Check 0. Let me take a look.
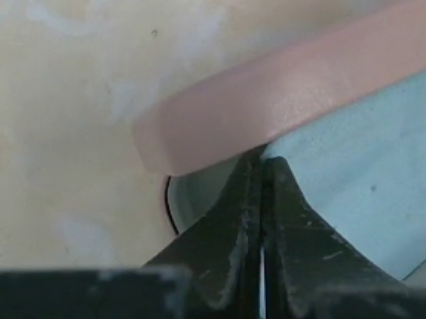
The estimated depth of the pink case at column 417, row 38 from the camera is 10.4cm.
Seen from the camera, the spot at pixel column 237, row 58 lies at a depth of 18.6cm.
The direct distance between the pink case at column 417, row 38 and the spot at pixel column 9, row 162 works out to 11.9cm.
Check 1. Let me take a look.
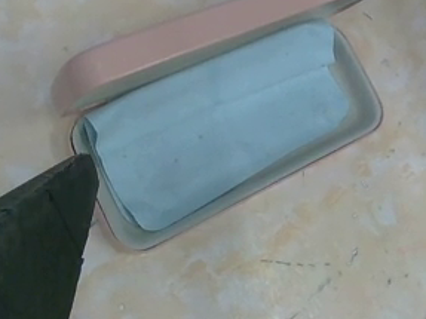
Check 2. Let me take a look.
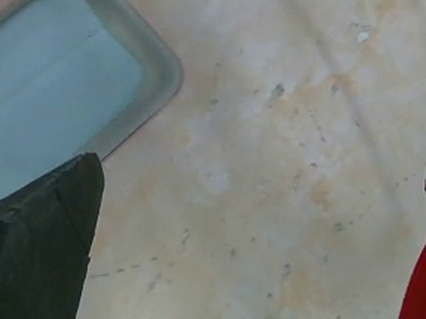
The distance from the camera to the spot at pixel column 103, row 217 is 27.0cm.
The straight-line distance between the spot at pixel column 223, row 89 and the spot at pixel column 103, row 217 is 8.2cm.
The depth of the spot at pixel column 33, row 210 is 11.3cm.
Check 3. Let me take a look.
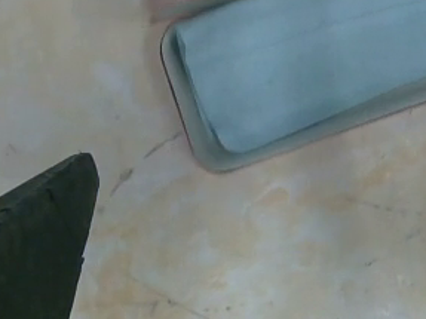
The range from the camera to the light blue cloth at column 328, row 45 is 26.3cm.
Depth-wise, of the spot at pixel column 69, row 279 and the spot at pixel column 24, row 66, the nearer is the spot at pixel column 69, row 279.
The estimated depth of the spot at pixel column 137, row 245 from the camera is 25.8cm.
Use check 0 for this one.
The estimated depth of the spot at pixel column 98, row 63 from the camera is 17.9cm.
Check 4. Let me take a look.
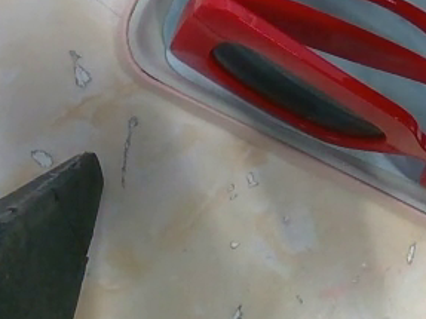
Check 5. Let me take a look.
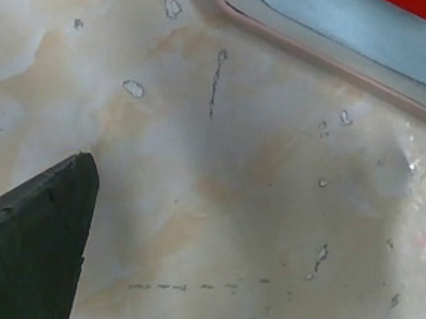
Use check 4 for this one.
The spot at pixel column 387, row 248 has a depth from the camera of 18.2cm.
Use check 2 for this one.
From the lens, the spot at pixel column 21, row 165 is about 26.1cm away.
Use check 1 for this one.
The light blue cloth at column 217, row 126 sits 29.9cm from the camera.
